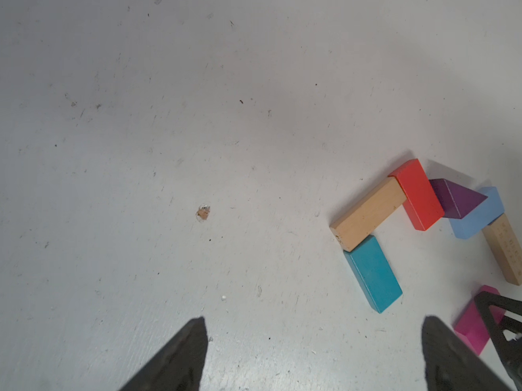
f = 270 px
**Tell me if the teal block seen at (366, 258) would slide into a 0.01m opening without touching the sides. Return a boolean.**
False

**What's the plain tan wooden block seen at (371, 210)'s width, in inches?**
Roughly 1.1in.

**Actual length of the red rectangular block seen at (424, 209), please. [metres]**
Roughly 0.062m.

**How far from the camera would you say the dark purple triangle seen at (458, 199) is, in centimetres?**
Roughly 25.6cm.

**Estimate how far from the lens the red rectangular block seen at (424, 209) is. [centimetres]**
Roughly 25.8cm.

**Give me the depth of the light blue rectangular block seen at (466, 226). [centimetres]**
Roughly 27.4cm.

